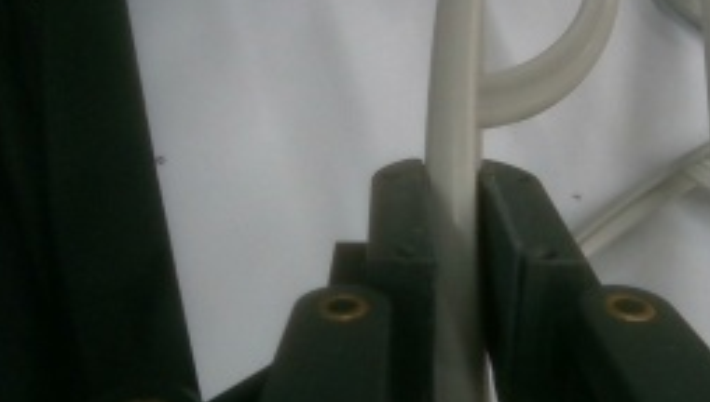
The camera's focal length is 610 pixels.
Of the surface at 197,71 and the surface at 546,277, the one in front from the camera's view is the surface at 546,277.
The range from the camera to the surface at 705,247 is 183 mm.
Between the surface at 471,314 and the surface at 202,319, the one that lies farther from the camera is the surface at 202,319.
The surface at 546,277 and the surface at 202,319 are 145 mm apart.
